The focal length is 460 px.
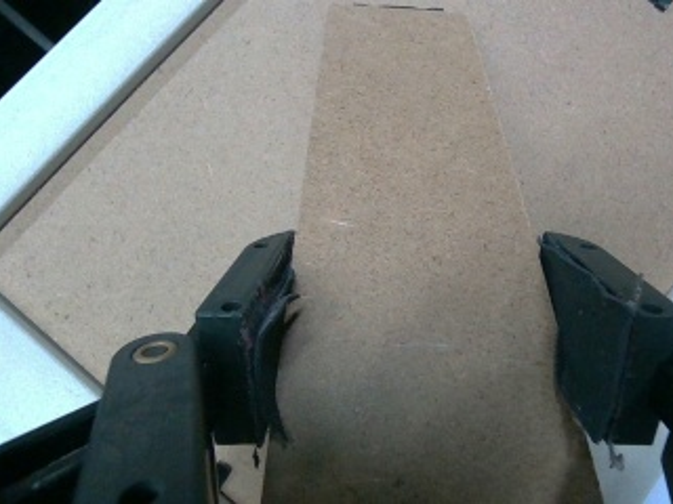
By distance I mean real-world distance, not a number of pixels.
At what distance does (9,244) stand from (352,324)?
6.21 inches

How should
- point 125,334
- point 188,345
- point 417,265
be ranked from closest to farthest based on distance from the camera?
point 188,345
point 417,265
point 125,334

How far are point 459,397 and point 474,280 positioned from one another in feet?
0.08

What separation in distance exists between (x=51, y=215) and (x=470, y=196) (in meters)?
0.16

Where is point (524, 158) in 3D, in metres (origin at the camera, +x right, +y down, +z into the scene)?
(0.072, -0.036, 0.169)

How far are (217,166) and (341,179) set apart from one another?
9.3 cm

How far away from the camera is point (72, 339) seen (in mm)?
169

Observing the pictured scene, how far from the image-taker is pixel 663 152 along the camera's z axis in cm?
16.0

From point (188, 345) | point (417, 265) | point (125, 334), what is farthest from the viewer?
point (125, 334)

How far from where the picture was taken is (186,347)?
69 millimetres

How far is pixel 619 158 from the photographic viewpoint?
0.16 metres

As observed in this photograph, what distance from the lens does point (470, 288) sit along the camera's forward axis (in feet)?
0.29

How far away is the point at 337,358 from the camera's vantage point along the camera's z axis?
8.2cm

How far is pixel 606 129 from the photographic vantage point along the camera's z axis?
16.8 cm

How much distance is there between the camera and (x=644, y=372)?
0.219 ft

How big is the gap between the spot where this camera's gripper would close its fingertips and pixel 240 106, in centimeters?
11.2

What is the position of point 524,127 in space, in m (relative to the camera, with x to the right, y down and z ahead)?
(0.074, -0.049, 0.172)

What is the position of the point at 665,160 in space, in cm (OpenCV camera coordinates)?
(12.3, -3.4, 15.9)

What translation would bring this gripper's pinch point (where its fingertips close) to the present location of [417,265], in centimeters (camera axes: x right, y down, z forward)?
(-0.3, -0.5, -2.2)

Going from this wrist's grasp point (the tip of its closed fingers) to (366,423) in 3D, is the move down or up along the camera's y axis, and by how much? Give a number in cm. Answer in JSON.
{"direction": "down", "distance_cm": 2.1}

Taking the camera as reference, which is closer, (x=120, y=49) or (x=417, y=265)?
(x=417, y=265)

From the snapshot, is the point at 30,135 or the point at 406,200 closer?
the point at 406,200

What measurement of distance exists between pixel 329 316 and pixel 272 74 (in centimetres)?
13.0

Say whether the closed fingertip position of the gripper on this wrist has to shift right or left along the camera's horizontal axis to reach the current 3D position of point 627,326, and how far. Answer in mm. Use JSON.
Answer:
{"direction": "right", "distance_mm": 25}

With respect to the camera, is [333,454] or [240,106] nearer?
[333,454]

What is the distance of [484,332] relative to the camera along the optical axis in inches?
3.28
